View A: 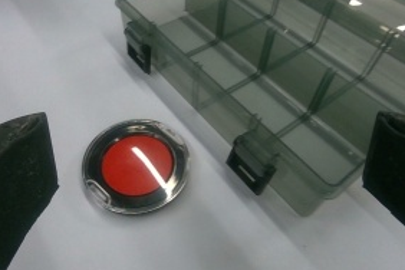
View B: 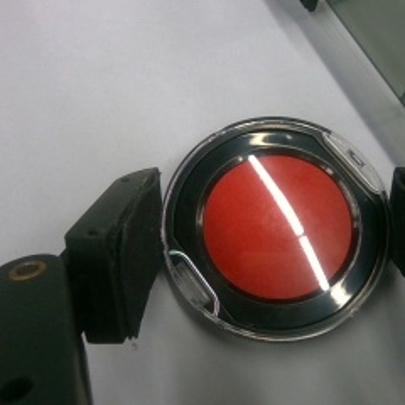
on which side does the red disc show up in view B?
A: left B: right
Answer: B
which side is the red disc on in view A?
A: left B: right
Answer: A
